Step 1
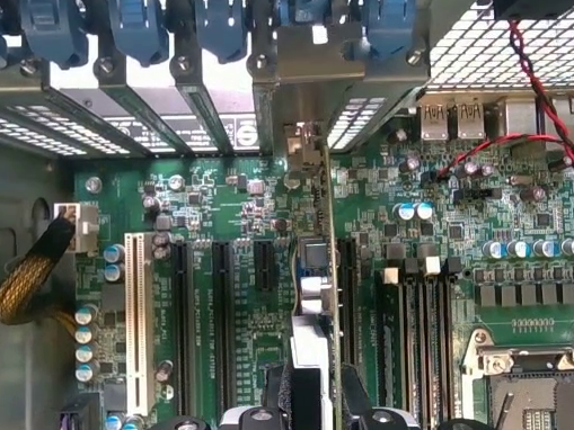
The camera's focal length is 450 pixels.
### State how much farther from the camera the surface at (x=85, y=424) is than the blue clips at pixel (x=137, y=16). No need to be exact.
101 mm.

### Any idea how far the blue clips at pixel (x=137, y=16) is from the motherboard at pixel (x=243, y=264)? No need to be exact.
143 mm.

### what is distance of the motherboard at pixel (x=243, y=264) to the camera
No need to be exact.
224 mm.

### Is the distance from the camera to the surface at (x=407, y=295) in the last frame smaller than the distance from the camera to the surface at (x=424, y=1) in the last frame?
No.

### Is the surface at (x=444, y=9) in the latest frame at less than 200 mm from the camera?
Yes.

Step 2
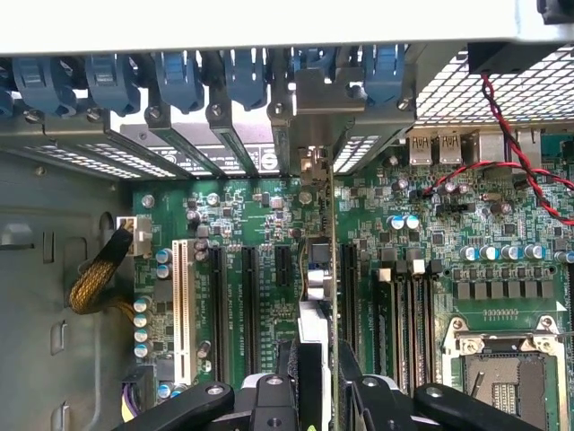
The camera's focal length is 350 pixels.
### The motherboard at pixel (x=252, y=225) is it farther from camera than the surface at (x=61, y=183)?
Yes.

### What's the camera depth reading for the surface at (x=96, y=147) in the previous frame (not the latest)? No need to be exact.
196 mm.

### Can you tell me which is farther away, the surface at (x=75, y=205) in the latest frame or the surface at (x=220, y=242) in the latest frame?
The surface at (x=220, y=242) in the latest frame.

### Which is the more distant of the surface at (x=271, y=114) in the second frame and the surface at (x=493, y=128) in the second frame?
The surface at (x=493, y=128) in the second frame.

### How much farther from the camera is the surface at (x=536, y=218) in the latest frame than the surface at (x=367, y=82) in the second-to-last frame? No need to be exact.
103 mm.

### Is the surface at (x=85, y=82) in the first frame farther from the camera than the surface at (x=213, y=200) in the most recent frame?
No.

